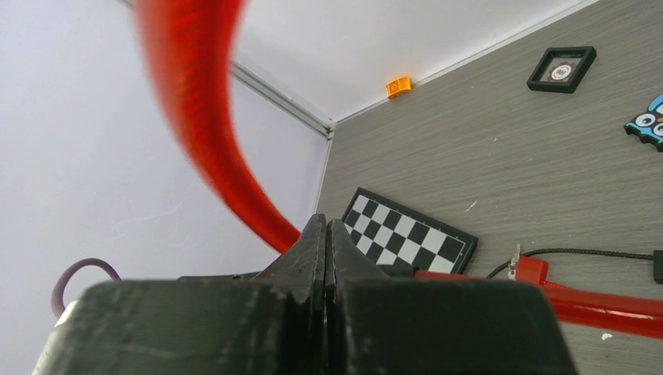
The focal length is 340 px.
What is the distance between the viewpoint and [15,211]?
0.557m

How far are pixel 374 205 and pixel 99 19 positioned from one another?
2.262 feet

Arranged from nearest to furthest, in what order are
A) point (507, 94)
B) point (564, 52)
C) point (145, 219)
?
point (564, 52) → point (507, 94) → point (145, 219)

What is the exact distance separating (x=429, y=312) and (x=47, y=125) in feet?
2.592

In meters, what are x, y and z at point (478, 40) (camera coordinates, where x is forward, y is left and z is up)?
(0.677, -0.294, 0.300)

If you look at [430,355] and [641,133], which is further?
[641,133]

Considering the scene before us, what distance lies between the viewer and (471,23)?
65.1cm

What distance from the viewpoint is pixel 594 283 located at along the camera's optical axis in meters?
0.392

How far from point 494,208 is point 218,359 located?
1.831ft

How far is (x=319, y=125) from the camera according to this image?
1037 mm

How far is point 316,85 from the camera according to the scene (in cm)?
90.3

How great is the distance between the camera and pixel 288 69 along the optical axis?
0.866 metres

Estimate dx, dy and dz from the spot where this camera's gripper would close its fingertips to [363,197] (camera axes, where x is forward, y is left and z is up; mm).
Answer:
(583, -69, -2)

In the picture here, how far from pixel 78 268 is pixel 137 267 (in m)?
0.095

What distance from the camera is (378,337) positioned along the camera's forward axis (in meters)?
0.031

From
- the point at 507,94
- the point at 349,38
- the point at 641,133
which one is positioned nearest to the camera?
the point at 641,133

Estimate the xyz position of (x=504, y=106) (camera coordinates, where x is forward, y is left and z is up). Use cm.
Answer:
(58.7, -29.9, 14.3)

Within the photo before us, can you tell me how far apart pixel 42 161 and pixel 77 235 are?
144 millimetres

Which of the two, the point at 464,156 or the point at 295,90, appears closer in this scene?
the point at 464,156

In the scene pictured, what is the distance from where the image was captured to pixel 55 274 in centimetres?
57.7

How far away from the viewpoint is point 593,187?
0.435 meters

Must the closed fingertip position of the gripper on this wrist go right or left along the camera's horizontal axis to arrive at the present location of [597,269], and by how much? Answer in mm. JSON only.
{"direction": "right", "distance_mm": 316}

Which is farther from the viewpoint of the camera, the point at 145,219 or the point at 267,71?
the point at 267,71

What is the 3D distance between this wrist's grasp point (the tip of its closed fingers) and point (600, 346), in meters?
0.398

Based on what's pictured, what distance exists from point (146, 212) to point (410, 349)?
76.7 cm

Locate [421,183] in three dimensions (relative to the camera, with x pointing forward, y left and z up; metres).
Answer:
(0.655, -0.171, 0.011)

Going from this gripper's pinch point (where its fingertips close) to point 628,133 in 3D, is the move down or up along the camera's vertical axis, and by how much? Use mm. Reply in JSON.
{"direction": "up", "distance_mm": 87}
